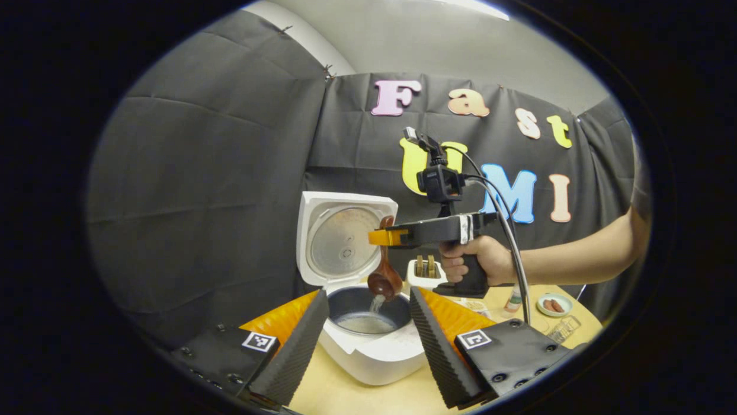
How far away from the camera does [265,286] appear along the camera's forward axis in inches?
30.59

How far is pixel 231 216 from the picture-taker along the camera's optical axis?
64.0cm

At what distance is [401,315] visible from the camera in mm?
443

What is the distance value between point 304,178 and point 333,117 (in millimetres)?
471

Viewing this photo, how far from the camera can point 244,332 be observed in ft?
0.197

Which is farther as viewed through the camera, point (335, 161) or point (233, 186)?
point (335, 161)

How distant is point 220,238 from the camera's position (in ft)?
1.929

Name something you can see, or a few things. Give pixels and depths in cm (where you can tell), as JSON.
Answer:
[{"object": "bottle", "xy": [514, 300]}, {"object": "white toaster", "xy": [425, 272], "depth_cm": 62.4}, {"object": "wooden spoon", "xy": [385, 272]}, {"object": "white rice cooker", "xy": [370, 349], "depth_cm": 21.3}, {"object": "clear glass", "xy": [563, 330]}, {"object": "small dish", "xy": [554, 304]}]

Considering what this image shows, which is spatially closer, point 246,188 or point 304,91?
point 246,188

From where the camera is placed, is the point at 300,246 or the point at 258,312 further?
the point at 258,312

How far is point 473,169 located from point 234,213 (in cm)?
117.3

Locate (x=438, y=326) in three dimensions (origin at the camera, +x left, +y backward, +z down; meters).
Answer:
(-0.040, -0.081, 0.076)

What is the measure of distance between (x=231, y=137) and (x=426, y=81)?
3.840ft

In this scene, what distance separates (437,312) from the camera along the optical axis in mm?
98

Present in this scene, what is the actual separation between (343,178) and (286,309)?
0.953 meters

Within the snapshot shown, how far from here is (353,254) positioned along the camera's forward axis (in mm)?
487

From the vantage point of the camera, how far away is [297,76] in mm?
794

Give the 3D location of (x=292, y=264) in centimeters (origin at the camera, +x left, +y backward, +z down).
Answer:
(42.7, -95.4, 35.9)
